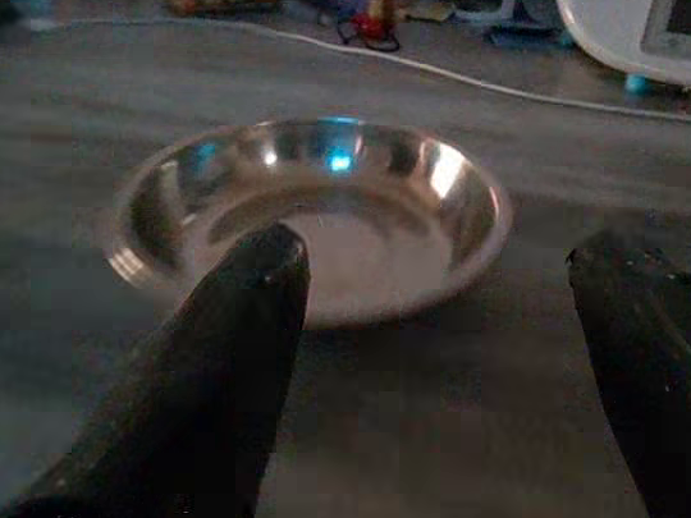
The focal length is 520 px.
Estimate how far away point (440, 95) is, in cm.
36.7
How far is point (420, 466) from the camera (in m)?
0.128
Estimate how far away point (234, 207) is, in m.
0.219
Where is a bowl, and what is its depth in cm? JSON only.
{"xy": [310, 207], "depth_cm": 22.6}
